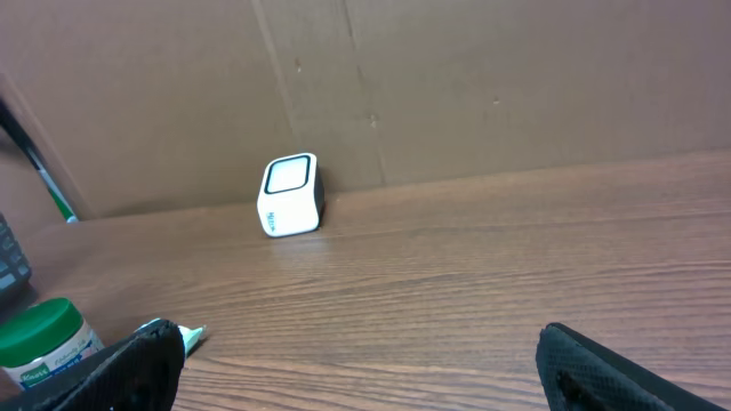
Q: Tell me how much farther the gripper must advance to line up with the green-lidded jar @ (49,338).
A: approx. 176 mm
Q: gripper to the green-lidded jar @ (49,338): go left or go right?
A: left
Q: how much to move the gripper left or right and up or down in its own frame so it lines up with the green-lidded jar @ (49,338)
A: left by 282 mm, down by 176 mm
